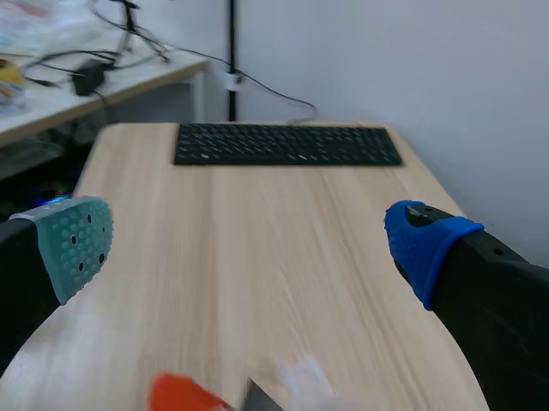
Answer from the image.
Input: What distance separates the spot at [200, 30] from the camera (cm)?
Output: 86.9 cm
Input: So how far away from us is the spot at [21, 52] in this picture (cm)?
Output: 84.8 cm
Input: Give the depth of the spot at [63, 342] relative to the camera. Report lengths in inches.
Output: 13.1 in
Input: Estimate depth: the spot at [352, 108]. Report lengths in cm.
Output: 76.6 cm
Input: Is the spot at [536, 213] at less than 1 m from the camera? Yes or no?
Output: yes
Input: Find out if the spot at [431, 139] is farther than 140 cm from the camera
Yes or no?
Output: no
